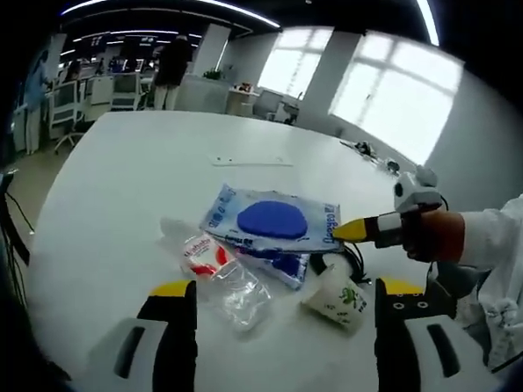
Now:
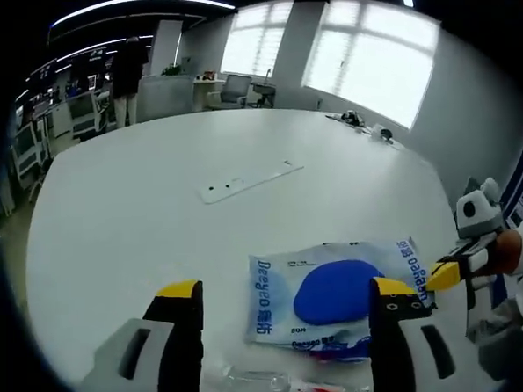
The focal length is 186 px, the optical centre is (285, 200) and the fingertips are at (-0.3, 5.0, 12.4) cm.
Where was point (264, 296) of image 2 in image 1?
[222, 206]
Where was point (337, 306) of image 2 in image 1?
[263, 223]
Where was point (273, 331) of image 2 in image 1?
[218, 227]
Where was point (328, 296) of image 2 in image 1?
[260, 217]
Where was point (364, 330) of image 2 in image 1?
[275, 244]
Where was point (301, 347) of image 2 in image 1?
[230, 241]
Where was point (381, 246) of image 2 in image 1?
[311, 202]
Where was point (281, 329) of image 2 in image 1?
[224, 227]
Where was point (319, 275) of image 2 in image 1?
[261, 205]
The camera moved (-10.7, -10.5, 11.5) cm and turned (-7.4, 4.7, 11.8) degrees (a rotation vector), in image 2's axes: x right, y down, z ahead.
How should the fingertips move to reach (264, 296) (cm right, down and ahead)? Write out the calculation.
Match in image 1: (222, 206)
Lens distortion: too large to triangulate
Depth by eye ≈ 17.7 cm
Right of the camera ≈ -2.3 cm
Down from the camera ≈ 10.2 cm
From the fingertips = (right, down, depth) − fingertips = (-2.3, 10.2, 17.7) − (-0.3, 5.0, 12.4) = (-2.0, 5.2, 5.3) cm
Between the fingers? no
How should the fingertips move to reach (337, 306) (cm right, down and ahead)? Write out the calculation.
Match in image 1: (263, 223)
Lens distortion: too large to triangulate
Depth by eye ≈ 16.9 cm
Right of the camera ≈ 5.5 cm
Down from the camera ≈ 11.3 cm
From the fingertips = (right, down, depth) − fingertips = (5.5, 11.3, 16.9) − (-0.3, 5.0, 12.4) = (5.8, 6.3, 4.5) cm
Between the fingers? no
